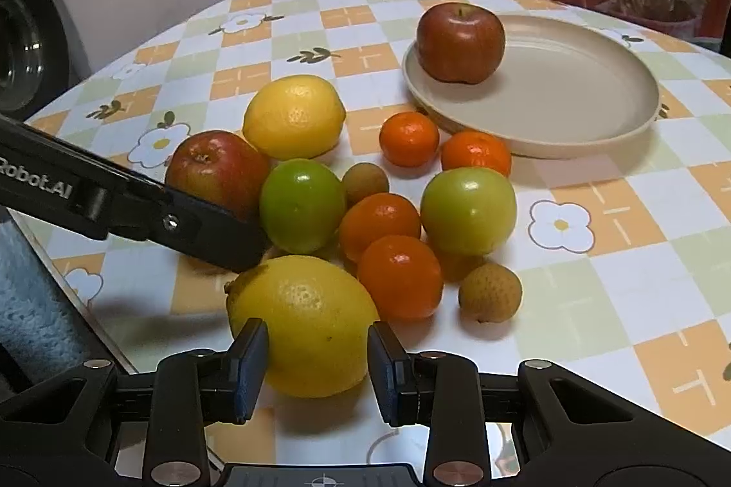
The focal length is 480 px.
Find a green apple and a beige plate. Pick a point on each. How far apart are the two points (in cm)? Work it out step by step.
Green apple: pixel (467, 211), depth ≈ 21.1 cm
Beige plate: pixel (566, 92), depth ≈ 31.7 cm
Gap in the image plane ≈ 15.0 cm
Depth gap = 31.7 − 21.1 = 10.6 cm
Total distance = √(gap in the image plane² + depth gap²) = √(15.0² + 10.6²) = 18.4 cm
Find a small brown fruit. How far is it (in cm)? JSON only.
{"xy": [492, 292], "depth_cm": 19.5}
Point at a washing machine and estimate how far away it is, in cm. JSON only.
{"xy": [6, 54], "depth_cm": 103.8}
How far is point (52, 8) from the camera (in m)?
1.07
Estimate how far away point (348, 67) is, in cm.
39.9
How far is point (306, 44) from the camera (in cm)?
44.5
